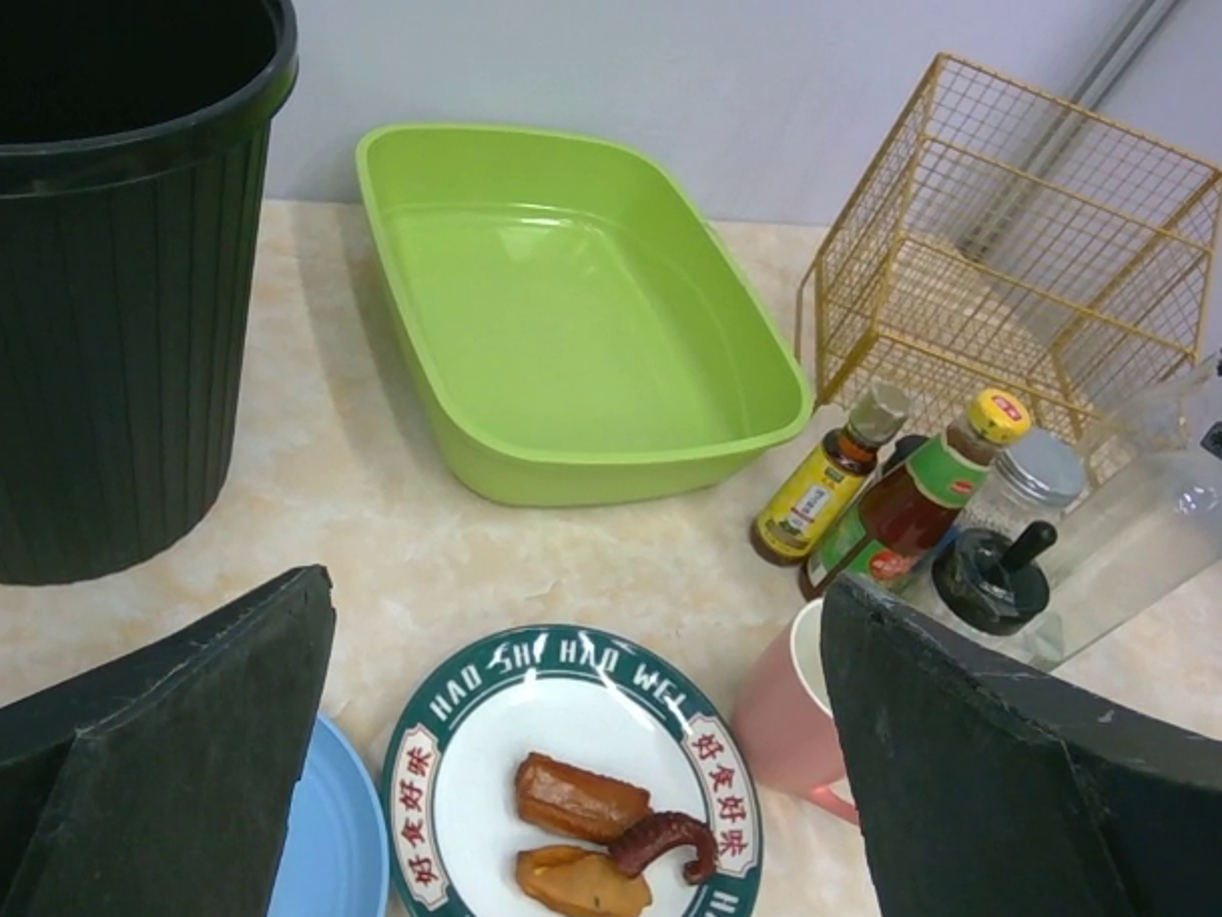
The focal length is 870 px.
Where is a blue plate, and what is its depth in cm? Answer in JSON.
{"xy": [332, 873], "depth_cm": 39.2}
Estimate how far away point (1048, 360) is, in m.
0.87
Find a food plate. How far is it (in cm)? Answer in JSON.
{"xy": [556, 691], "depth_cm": 48.8}
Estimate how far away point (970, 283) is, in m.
0.95
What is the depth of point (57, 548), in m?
0.43
